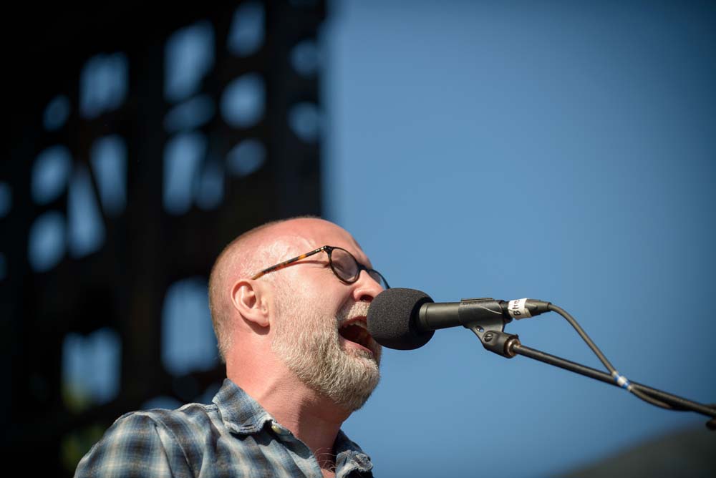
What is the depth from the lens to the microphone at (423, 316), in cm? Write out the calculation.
Opposite edges: (367, 310), (549, 310)
Real span across the line of sight ≈ 17.3 cm
Span in pixels = 549 - 367 = 182 px
Focal length ≈ 3790 px
Distance = focal length × real span / span in pixels = 3790 × 17.3 / 182 = 360.3 cm
